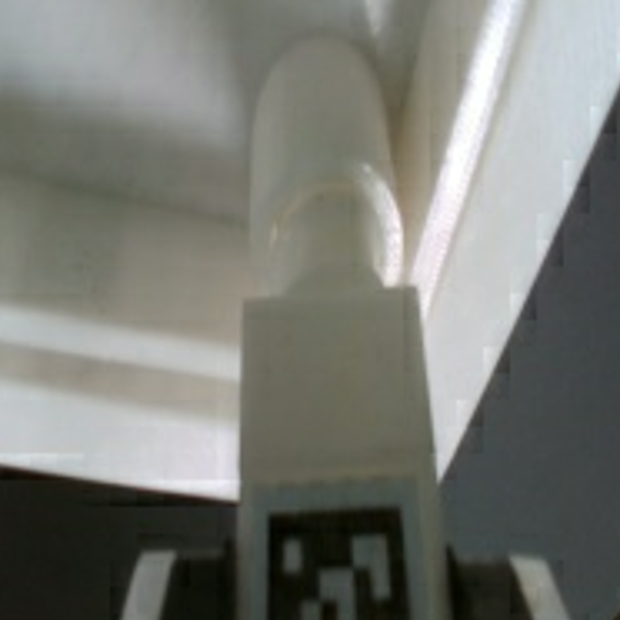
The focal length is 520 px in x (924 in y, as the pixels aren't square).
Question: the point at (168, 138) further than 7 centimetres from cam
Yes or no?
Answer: Yes.

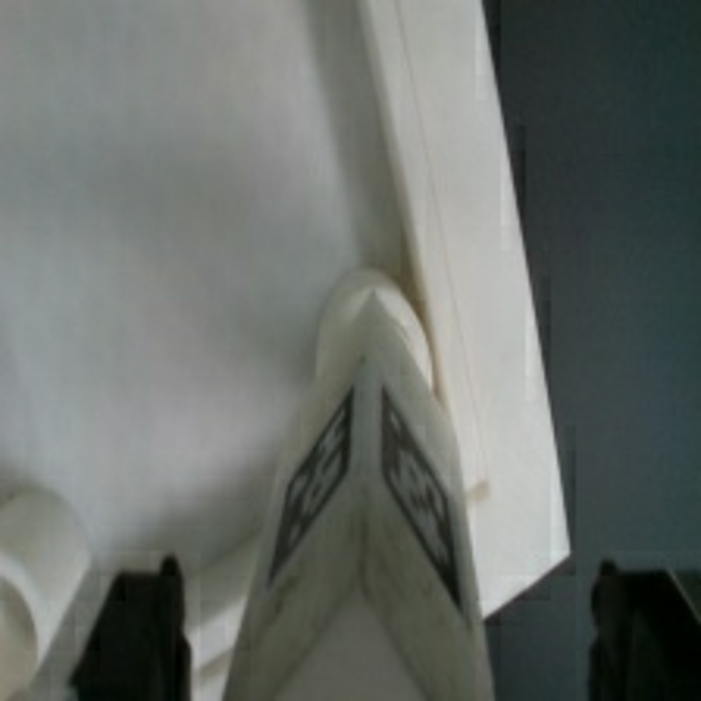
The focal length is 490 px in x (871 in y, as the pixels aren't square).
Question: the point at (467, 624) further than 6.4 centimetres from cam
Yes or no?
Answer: Yes.

